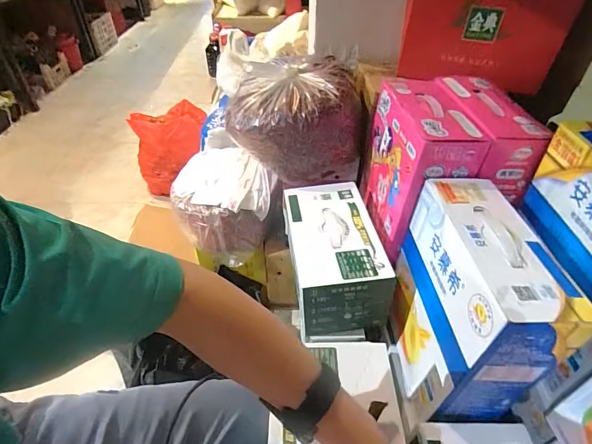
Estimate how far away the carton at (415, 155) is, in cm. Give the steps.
Endpoints: (484, 134), (380, 242)
Actual size ~ 29.3 cm
Apparent size = sqrt((484 - 380)**2 + (242 - 134)**2) = 150 px
Focal length ~ 350 px
Distance from the camera = focal length * actual size / apparent size = 350 * 29.3 / 150 = 68.4 cm
